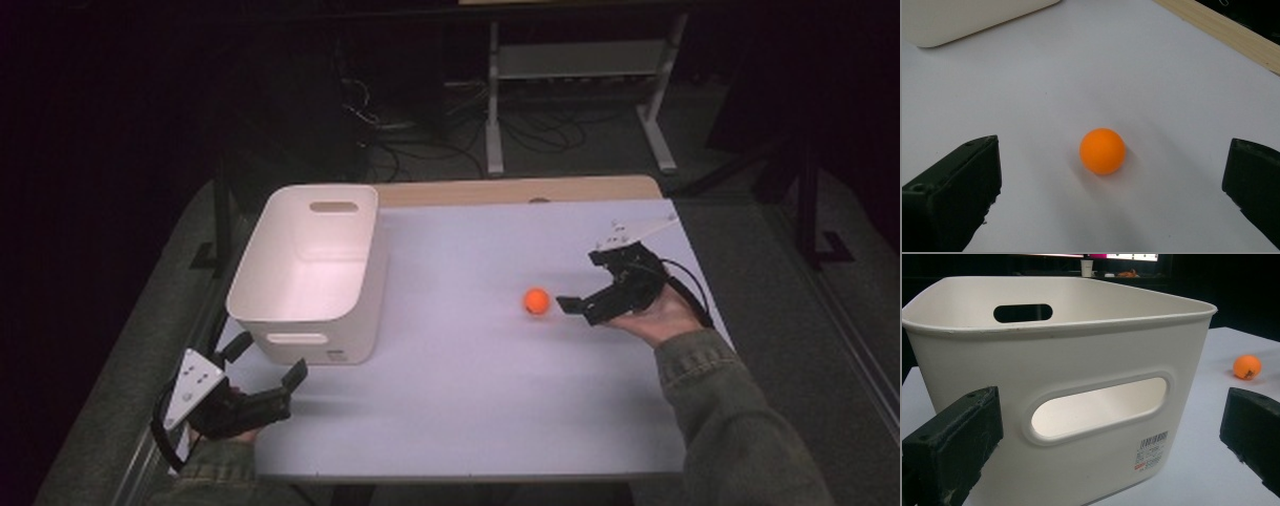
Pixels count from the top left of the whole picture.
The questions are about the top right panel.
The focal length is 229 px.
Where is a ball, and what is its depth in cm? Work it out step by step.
Position in the image: (1102, 151)
Edges: (1079, 151), (1126, 151)
Span in pixels = 1126 - 1079 = 47 px
Actual span ≈ 3.9 cm
Distance from the camera = focal length * actual span / span in pixels = 229 * 3.9 / 47 = 19.0 cm
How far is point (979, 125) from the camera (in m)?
0.237
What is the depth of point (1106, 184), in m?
0.201
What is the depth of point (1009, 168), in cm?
21.1
